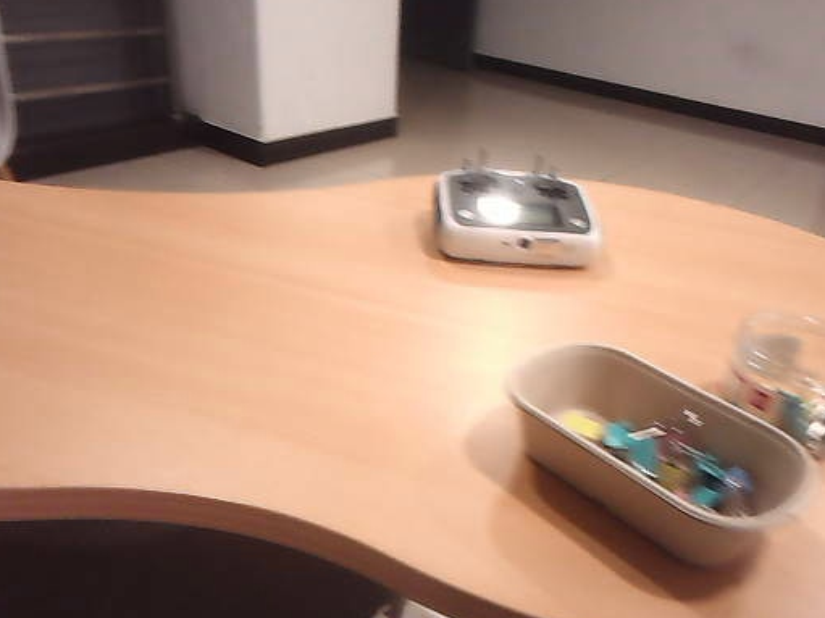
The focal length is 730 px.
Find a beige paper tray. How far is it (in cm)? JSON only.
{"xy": [603, 379], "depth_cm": 51.9}
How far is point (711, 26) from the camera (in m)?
4.58
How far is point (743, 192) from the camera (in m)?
3.65
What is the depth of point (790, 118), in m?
4.53
